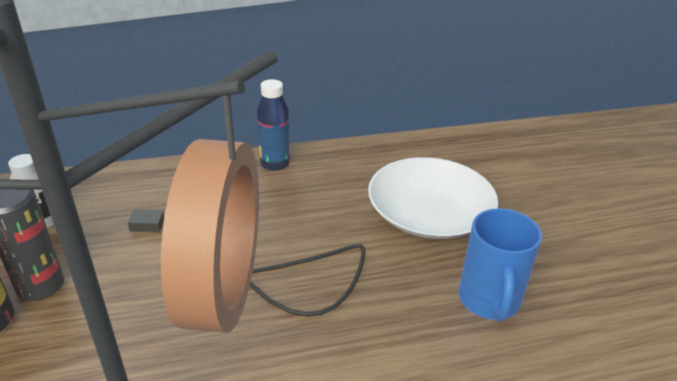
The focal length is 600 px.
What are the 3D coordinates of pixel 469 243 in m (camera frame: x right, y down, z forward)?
(0.144, 0.058, 0.660)

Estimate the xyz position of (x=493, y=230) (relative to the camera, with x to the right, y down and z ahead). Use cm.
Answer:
(17.9, 4.7, 69.2)

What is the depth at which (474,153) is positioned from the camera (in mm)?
953

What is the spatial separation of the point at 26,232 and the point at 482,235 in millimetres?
498

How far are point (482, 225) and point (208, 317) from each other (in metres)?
0.46

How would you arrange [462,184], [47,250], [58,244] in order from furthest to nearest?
[462,184], [58,244], [47,250]

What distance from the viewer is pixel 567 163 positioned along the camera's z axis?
938 mm

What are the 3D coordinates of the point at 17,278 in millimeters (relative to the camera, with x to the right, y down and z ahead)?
(-352, 97, 657)

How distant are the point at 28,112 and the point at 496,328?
1.726 ft

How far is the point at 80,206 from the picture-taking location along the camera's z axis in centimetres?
82.1

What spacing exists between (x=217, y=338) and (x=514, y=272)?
327 millimetres

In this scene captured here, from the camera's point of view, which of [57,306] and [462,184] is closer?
[57,306]

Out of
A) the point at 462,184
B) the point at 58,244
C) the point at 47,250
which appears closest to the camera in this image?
the point at 47,250

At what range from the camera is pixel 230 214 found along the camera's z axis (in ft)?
1.16

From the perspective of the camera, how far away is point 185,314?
0.28 m

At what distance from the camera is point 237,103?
2902 millimetres

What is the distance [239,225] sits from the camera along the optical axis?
354mm

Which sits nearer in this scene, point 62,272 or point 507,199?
point 62,272

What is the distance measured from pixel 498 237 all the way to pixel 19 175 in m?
0.58

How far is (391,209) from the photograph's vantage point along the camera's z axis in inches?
32.39

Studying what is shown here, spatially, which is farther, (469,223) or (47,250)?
(469,223)

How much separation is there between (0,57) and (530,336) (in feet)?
1.88

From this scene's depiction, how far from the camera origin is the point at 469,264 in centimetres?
66.4
